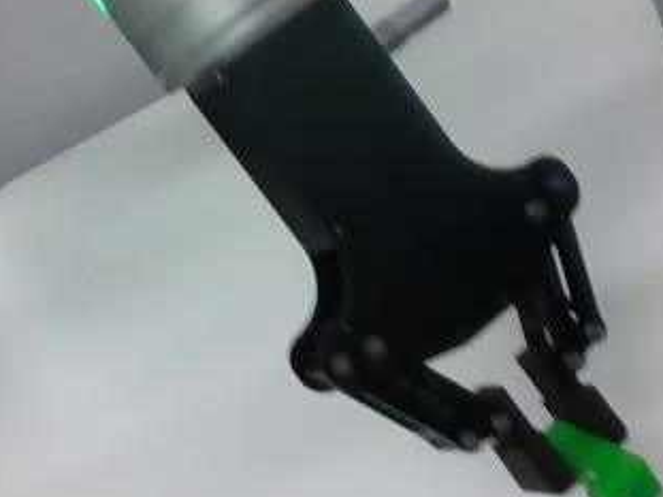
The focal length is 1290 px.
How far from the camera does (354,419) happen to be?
0.476 m

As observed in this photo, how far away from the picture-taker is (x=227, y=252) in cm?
59.8

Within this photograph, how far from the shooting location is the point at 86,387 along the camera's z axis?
565 mm

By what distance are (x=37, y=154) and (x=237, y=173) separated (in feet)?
0.697

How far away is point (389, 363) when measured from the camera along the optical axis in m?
0.347

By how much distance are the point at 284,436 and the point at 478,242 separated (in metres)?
0.165

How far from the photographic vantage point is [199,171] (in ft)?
2.194

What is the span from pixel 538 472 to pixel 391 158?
0.108 m

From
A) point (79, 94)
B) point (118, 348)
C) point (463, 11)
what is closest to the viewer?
point (118, 348)

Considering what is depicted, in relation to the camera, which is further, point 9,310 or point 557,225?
point 9,310

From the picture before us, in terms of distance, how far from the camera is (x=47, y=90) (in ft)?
2.581

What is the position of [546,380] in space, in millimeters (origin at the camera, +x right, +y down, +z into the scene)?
(63, 39, 386)

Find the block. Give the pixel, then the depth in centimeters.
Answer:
(604, 468), 37.8 centimeters

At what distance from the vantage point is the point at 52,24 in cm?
76.5

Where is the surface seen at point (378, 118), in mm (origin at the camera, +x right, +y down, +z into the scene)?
(12, -33, 332)

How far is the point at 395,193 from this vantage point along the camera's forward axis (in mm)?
338

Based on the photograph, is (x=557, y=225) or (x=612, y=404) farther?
(x=612, y=404)

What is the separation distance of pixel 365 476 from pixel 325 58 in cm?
17.9
